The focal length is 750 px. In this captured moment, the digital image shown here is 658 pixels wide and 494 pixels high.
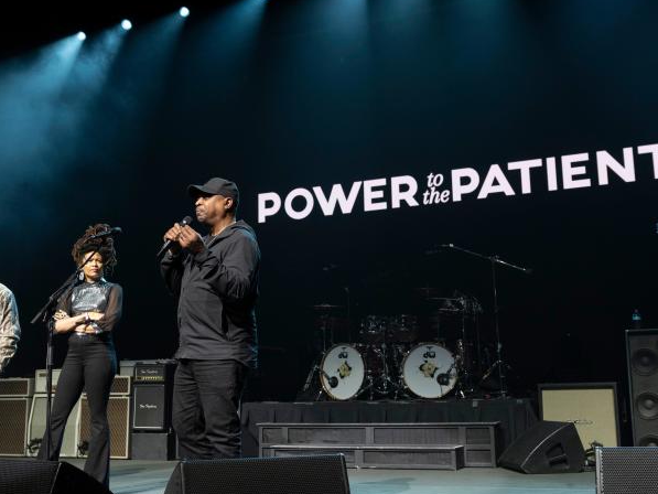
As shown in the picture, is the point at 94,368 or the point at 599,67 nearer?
the point at 94,368

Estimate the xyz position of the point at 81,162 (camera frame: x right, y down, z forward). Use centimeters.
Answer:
(-308, -105, 936)

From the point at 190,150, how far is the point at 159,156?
412 millimetres

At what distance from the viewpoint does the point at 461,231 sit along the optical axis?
789cm

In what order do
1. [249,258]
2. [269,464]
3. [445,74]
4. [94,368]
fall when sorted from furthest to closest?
[445,74] → [94,368] → [249,258] → [269,464]

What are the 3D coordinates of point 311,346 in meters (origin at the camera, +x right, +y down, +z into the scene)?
(-0.20, 1.11, 8.35)

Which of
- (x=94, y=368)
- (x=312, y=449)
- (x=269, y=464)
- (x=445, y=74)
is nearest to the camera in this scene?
(x=269, y=464)

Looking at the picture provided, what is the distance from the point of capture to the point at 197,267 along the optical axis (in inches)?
119

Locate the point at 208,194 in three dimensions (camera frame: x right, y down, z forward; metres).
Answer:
(-0.51, -0.22, 3.22)

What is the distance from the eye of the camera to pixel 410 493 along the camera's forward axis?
4768 millimetres

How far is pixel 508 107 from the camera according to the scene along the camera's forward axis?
7.84m

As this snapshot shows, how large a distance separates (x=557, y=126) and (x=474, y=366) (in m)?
2.57

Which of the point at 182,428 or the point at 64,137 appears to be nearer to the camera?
the point at 182,428

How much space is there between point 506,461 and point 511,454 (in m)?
0.09

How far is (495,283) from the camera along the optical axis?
7.73 meters

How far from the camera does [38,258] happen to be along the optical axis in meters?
9.18

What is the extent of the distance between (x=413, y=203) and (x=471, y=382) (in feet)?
6.54

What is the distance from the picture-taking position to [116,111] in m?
9.50

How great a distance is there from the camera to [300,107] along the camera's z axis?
8.80 meters

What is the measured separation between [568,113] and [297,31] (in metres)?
3.39

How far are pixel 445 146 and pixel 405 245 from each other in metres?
1.15

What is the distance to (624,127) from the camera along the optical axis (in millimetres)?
7358

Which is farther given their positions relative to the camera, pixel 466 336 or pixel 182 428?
pixel 466 336
